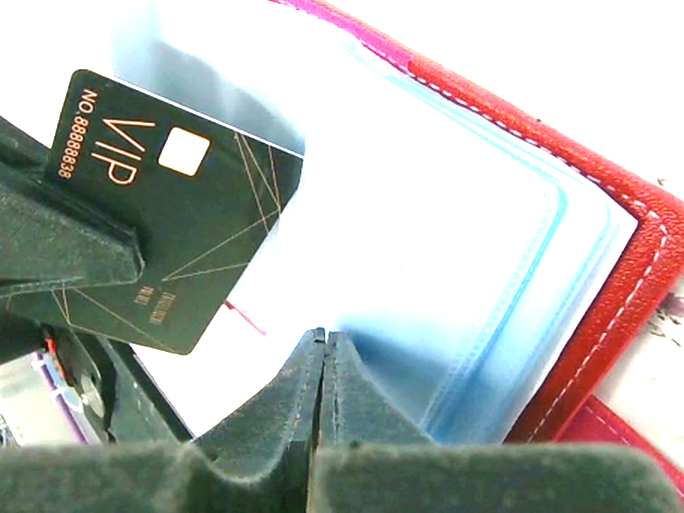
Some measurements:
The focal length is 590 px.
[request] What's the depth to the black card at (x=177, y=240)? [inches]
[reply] The depth of the black card at (x=177, y=240) is 6.0 inches.
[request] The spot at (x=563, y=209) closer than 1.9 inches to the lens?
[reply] No
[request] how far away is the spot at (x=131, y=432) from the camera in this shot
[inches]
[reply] From where the picture was taken, the spot at (x=131, y=432) is about 14.3 inches away.
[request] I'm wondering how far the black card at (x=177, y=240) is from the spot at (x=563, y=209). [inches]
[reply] Going straight from the spot at (x=563, y=209) to the black card at (x=177, y=240) covers 3.9 inches.
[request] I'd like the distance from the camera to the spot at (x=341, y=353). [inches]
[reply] The spot at (x=341, y=353) is at a depth of 4.9 inches.
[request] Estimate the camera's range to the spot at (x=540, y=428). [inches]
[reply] Relative to the camera, the spot at (x=540, y=428) sits at a depth of 4.4 inches.
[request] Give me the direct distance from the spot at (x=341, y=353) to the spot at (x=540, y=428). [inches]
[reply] The segment joining the spot at (x=341, y=353) and the spot at (x=540, y=428) has a length of 1.7 inches.
